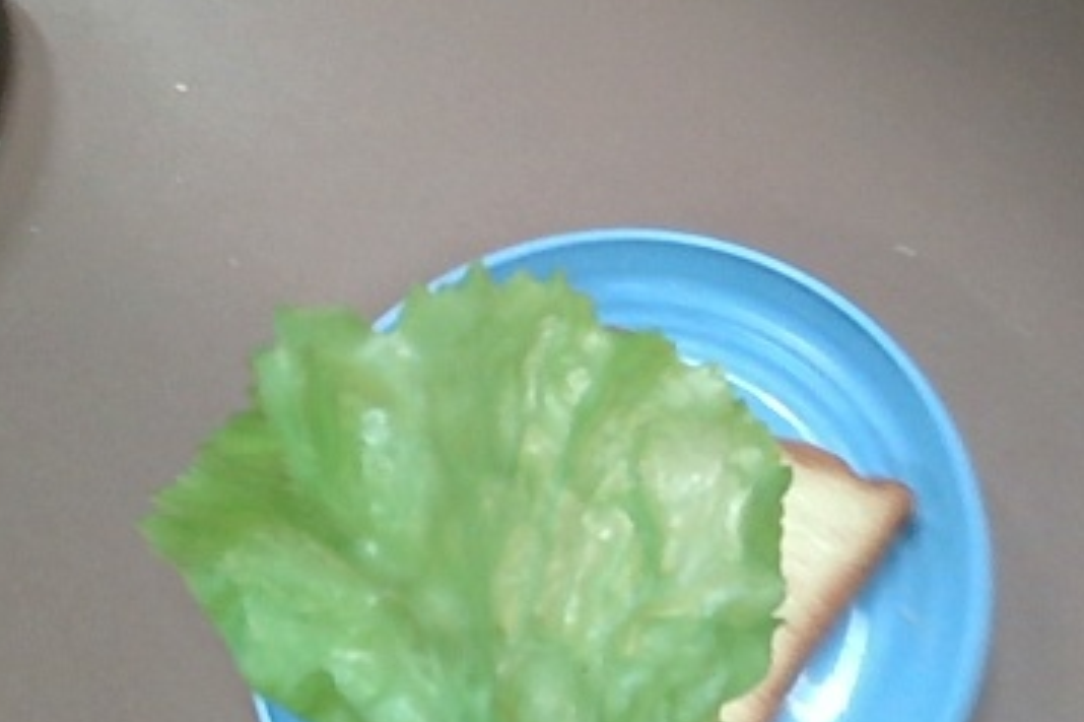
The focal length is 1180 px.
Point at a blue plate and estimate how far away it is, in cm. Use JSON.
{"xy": [893, 613], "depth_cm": 31.3}
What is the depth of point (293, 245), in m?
0.391
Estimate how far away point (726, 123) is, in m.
0.387
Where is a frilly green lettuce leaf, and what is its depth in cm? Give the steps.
Pixel: (476, 568)
Edges: (254, 393), (723, 705)
Span in the image = √((723 − 254)² + (705 − 393)²) = 563 px
True span ≈ 7.4 cm
Depth = focal length × true span / span in the image = 1180 × 7.4 / 563 = 15.5 cm
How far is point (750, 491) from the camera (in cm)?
15.7
